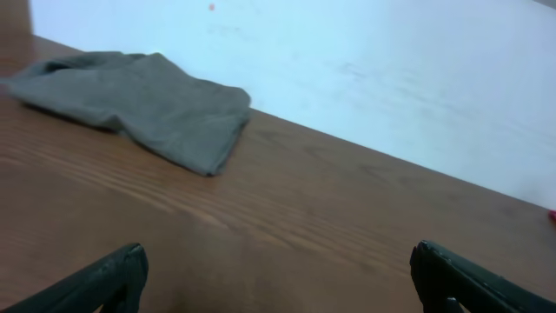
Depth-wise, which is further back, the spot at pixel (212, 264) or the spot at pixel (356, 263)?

spot at pixel (356, 263)

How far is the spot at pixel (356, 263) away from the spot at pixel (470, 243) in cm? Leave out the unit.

24.1

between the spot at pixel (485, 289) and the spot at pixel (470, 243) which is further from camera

spot at pixel (470, 243)

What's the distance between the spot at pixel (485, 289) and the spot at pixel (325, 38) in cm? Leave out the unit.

53.4

